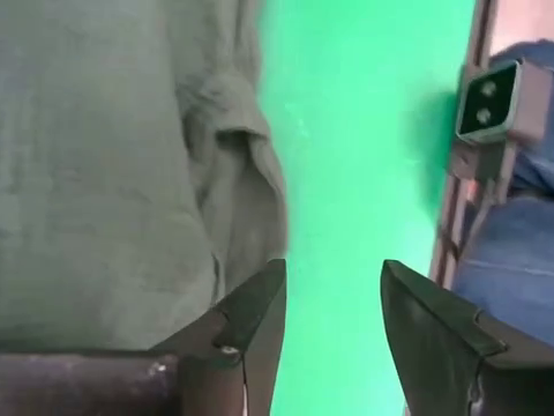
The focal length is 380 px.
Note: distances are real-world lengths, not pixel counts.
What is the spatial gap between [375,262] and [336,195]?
0.052 meters

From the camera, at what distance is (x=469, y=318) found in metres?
0.068

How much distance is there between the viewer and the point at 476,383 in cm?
5.6

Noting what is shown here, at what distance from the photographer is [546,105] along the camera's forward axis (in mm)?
216

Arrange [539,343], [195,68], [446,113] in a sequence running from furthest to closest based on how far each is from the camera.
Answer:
[446,113] > [195,68] > [539,343]

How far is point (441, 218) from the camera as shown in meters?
0.257

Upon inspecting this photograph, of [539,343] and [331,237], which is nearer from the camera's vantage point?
[539,343]

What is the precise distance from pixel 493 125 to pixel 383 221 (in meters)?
0.087

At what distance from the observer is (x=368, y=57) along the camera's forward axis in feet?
0.818

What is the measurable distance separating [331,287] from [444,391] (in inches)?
6.88

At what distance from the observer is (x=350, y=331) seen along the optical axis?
241 mm

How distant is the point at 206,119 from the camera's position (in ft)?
0.612

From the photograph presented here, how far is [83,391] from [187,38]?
0.622ft

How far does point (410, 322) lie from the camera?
0.080 meters

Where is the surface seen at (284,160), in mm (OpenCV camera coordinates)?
(5, -30, 237)

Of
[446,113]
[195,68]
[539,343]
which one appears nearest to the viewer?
[539,343]

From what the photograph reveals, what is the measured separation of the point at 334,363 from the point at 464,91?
199 mm

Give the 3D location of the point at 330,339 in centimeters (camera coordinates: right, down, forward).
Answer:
(3.5, 8.4, 23.9)

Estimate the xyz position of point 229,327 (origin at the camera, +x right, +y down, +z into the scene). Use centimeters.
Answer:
(-0.8, 2.1, 6.6)

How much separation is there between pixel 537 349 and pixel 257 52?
0.657 ft

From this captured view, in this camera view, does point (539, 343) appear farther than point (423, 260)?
No

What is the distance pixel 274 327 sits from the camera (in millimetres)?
81

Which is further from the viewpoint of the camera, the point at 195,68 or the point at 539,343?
the point at 195,68
